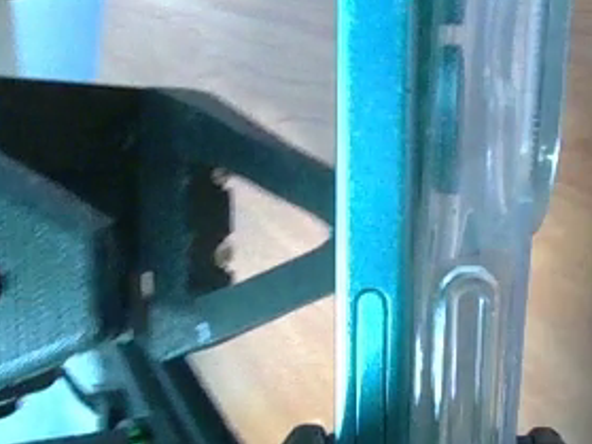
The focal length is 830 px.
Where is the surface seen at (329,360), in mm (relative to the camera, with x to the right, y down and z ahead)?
(11, 42, 259)

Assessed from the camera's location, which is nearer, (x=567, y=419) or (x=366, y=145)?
(x=366, y=145)

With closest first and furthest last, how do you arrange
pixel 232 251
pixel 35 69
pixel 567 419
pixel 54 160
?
pixel 567 419
pixel 54 160
pixel 232 251
pixel 35 69

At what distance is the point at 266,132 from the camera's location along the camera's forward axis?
0.186 m

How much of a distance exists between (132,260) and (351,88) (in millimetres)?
146

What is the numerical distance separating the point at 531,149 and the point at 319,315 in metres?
0.196

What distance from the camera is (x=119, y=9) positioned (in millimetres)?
492

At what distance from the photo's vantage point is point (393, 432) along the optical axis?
0.077 m

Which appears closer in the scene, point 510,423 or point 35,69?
point 510,423

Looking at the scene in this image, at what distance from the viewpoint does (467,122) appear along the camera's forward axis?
0.241ft

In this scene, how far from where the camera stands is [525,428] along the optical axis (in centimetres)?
17.8

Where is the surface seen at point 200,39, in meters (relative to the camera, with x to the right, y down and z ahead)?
(-0.041, -0.079, 0.366)

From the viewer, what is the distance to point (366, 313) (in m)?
0.076

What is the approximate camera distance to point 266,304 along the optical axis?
0.184 metres

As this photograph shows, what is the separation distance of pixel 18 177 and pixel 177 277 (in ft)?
0.290

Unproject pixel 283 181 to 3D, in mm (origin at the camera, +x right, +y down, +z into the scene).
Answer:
(-2, -9, 178)

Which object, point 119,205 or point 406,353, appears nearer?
point 406,353

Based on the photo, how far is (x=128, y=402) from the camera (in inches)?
16.61

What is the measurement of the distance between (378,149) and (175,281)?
136 mm

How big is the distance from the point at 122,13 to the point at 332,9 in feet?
0.863

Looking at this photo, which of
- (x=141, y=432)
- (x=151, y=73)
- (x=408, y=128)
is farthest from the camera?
(x=151, y=73)

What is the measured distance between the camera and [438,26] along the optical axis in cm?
7.2

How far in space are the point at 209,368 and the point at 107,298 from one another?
0.840ft
